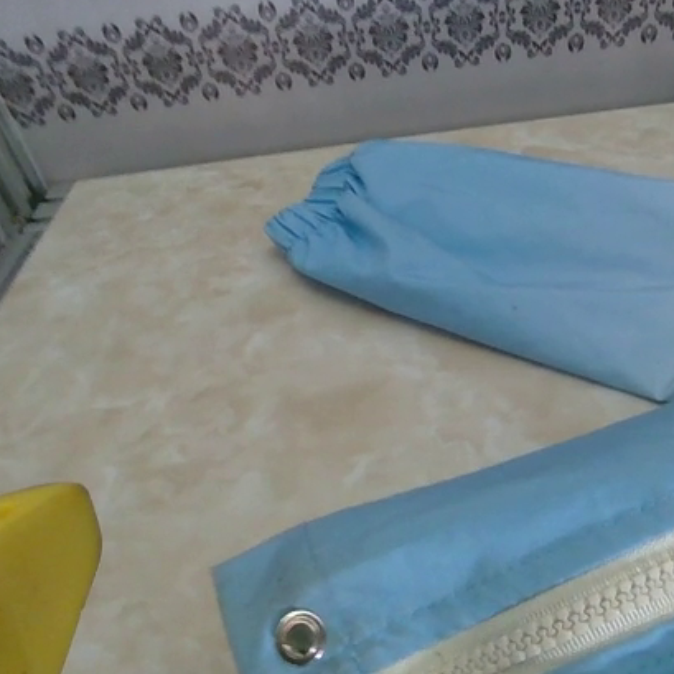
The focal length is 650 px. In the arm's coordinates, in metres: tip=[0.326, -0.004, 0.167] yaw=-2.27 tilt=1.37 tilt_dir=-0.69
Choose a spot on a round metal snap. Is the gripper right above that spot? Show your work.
Round metal snap: at (300, 636)
Spot straight below the gripper: below the picture
Offset right in the picture ≈ -0.029 m
Offset up in the picture ≈ 0.007 m
Picture right, in the arm's axes = (cos(yaw), sin(yaw)) = (cos(-2.27), sin(-2.27)) = (-0.644, -0.765)
Picture up, in the arm's axes = (-sin(yaw), cos(yaw)) = (0.765, -0.644)
Move = offset right × picture right + offset up × picture up = -0.029 × (-0.644, -0.765) + 0.007 × (0.765, -0.644) = (0.024, 0.018) m
Goal = tip + move = (0.326, -0.004) + (0.024, 0.018) = (0.350, 0.014) m
Length of the move = √(0.024² + 0.018²) = 0.030 m
Lined up (within 0.02 m)? 0.030 ≥ 0.02, so no
